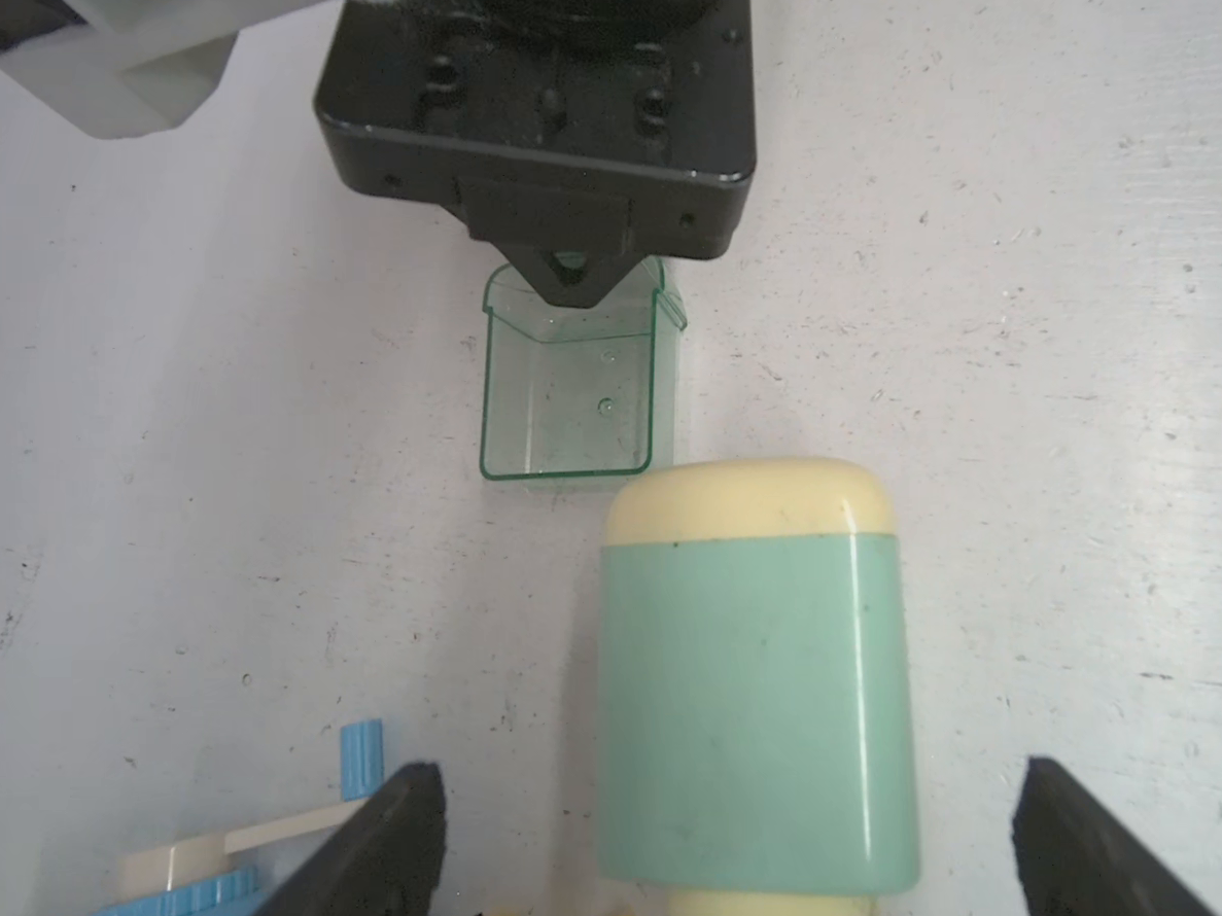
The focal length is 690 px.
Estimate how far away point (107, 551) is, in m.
0.259
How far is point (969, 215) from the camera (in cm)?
20.8
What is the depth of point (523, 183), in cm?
10.8
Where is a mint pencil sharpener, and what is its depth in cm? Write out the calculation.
Position in the image: (756, 685)
Endpoints: (597, 708), (910, 708)
Apparent span = 910 − 597 = 313 px
Physical span ≈ 5.6 cm
Depth = focal length × physical span / apparent span = 690 × 5.6 / 313 = 12.3 cm
